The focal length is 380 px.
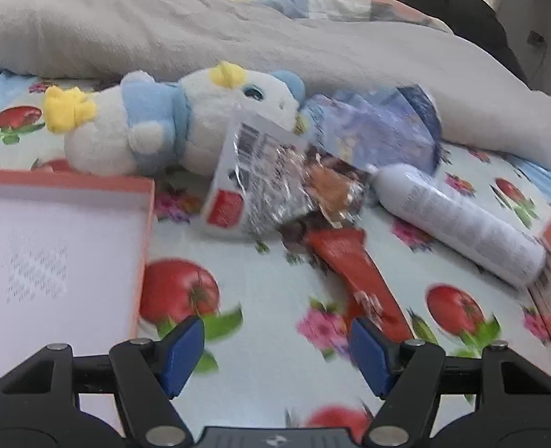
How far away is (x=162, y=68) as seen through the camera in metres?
0.496

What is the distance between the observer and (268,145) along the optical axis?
337mm

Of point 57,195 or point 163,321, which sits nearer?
point 163,321

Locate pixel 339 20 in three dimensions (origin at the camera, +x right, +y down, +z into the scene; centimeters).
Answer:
(16.7, -53.3, 88.0)

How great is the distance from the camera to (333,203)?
1.209ft

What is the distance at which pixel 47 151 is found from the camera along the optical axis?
0.367 meters

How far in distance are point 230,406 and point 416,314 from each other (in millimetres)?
185

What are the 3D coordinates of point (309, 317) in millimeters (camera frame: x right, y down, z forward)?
(26, 73, 288)

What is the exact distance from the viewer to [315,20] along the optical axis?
830mm

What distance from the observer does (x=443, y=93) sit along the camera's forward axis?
60.2 cm

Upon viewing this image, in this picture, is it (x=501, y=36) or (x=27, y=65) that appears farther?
(x=501, y=36)

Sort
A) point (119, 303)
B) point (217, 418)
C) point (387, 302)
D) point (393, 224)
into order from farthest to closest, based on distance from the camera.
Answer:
point (393, 224)
point (387, 302)
point (119, 303)
point (217, 418)

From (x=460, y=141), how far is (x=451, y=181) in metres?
0.166

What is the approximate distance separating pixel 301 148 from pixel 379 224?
4.78 inches

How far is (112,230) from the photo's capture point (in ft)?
0.986

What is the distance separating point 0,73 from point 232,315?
0.597 m

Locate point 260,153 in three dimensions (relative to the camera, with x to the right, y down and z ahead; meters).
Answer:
(-0.014, -0.063, 0.333)

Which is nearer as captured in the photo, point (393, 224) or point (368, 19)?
point (393, 224)

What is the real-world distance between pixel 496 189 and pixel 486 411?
589mm

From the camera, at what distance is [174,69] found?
19.66 inches

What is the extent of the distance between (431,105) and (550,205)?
1.132 feet

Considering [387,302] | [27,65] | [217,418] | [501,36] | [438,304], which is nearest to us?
[217,418]

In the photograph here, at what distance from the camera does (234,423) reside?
0.679ft
